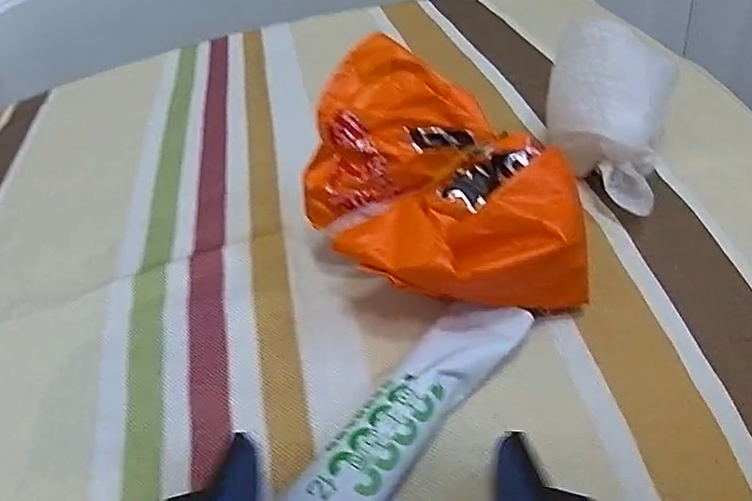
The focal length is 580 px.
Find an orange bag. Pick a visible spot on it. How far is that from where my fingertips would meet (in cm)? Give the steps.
Where the fingertips would meet: pixel (378, 455), depth ≈ 13.1 cm
Orange bag: pixel (479, 217), depth ≈ 13.9 cm
Ahead = object depth - fingertip depth = 13.9 - 13.1 = 0.8 cm
Right of the fingertips ≈ 2.5 cm
Down from the fingertips ≈ -5.6 cm
Distance = √(ahead² + right² + down²) = √(0.8² + 2.5² + (-5.6)²) = 6.2 cm
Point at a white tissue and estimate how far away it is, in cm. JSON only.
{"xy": [609, 82], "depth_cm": 17.1}
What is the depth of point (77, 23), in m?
0.39
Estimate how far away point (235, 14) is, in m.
0.44
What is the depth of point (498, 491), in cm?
11.5
